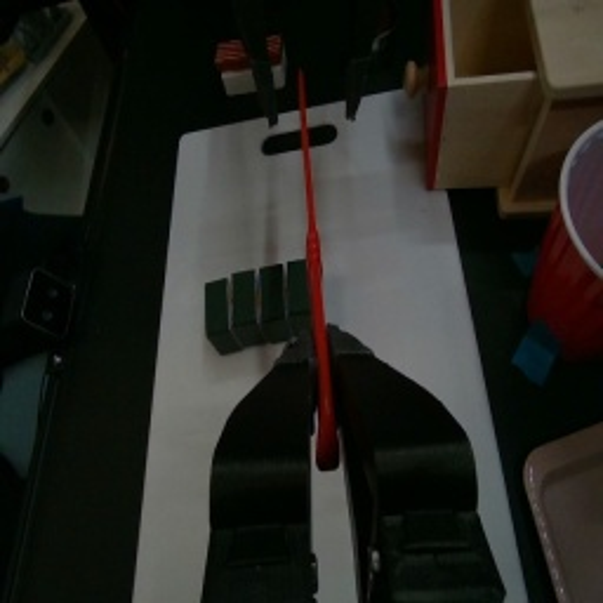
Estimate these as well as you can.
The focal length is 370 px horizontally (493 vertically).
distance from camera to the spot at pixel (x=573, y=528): 0.24m
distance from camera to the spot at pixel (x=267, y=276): 0.30m
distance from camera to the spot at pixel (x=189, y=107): 0.43m
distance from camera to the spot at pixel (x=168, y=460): 0.30m
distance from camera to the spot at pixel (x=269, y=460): 0.07m
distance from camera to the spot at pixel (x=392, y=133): 0.37m
